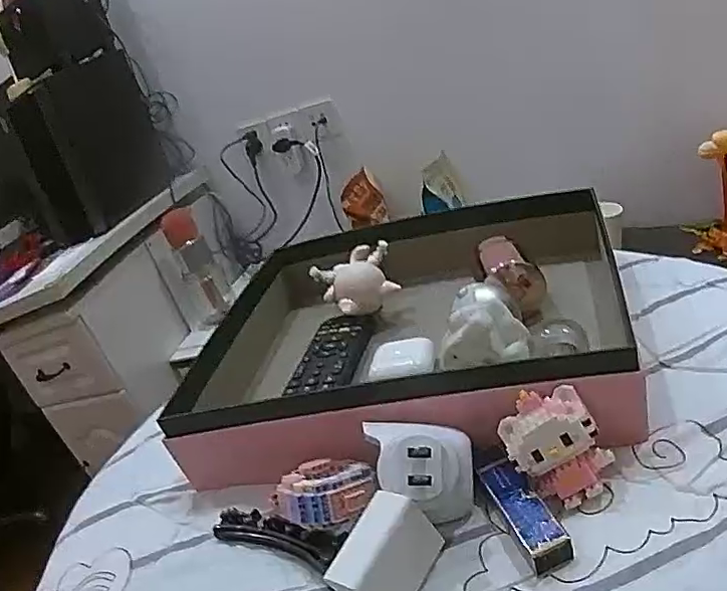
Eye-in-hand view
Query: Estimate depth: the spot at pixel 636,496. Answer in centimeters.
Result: 26.1cm or so.
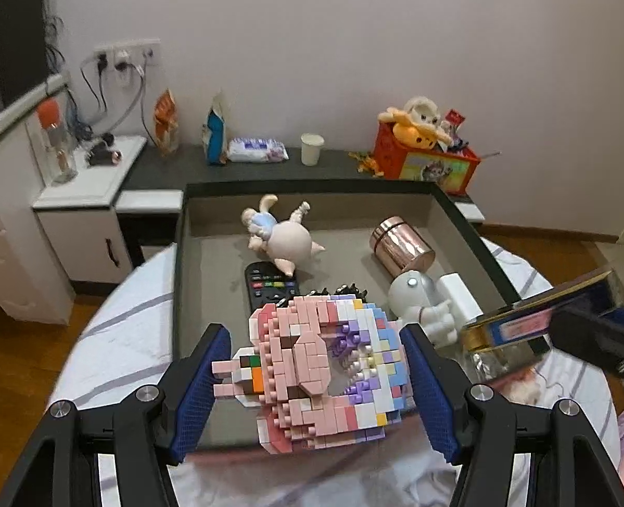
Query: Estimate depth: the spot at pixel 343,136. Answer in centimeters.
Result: 112.2cm or so.
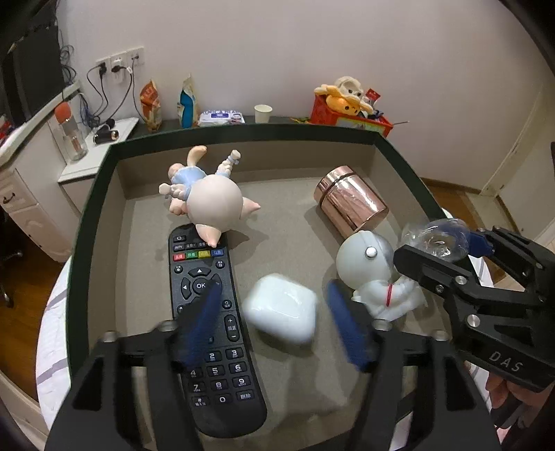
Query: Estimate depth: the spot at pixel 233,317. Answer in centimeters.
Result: 11.9cm or so.
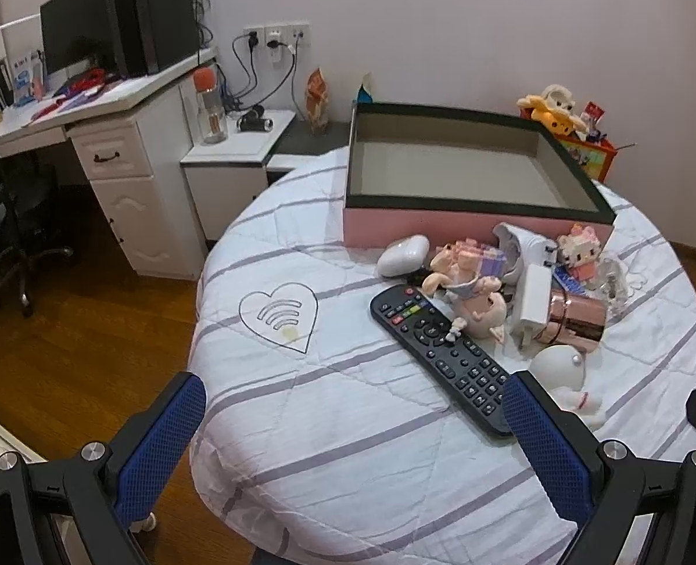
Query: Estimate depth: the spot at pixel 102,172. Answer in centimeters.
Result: 89.2cm or so.
